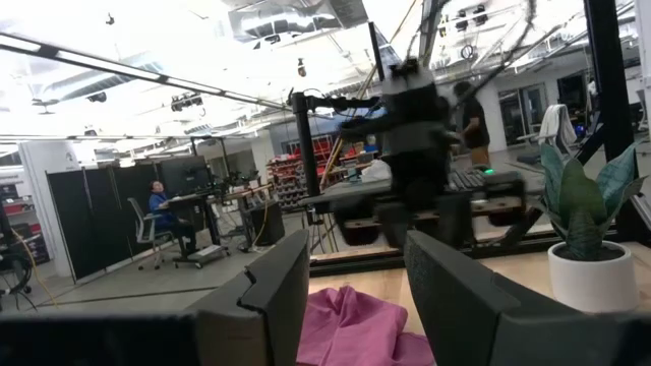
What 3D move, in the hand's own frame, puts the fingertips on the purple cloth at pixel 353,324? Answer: right 2.7cm, down 32.2cm, forward 31.0cm
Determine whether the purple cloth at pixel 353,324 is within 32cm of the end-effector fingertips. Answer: no
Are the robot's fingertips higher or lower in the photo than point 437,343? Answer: higher
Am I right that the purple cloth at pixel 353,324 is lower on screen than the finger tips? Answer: yes
